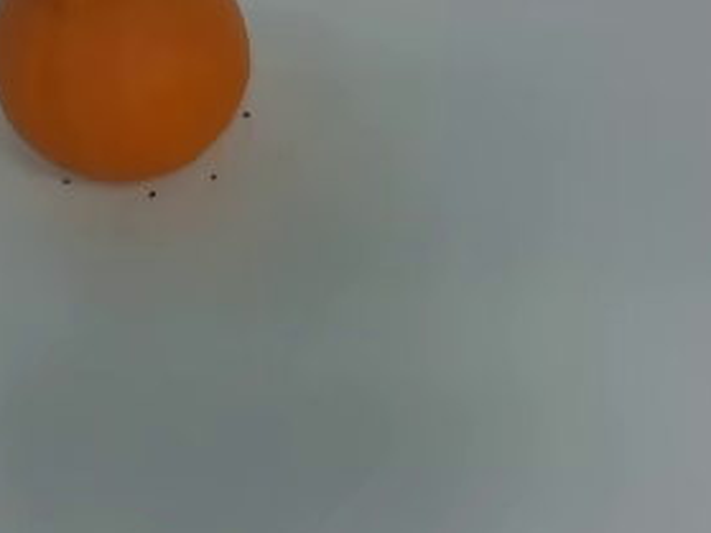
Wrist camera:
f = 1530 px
distance camera the surface at (322, 169)
(A) 51 cm
(B) 107 cm
Answer: (A)
Find the distance between the orange at pixel (121, 54) and the camera.
(A) 45 cm
(B) 21 cm
Answer: (A)
Q: distance between the orange at pixel (121, 54) and the surface at (34, 368)?
(A) 10 cm
(B) 3 cm
(C) 5 cm
Answer: (A)
Depth to the surface at (444, 144), please.
(A) 52 cm
(B) 111 cm
Answer: (A)
Between the surface at (19, 304) and the surface at (279, 67), which is at greater depth?
(A) the surface at (19, 304)
(B) the surface at (279, 67)
Answer: (B)
